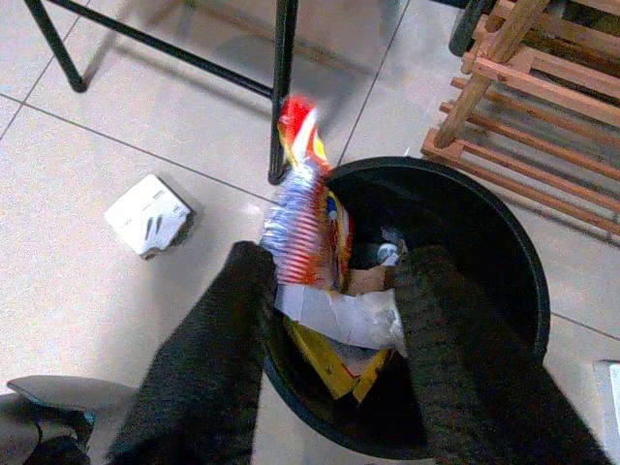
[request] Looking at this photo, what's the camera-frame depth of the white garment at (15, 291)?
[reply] not visible
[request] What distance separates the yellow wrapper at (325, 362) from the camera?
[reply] 420 mm
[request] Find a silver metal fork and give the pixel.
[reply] no silver metal fork in view
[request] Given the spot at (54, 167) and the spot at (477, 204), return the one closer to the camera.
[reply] the spot at (477, 204)
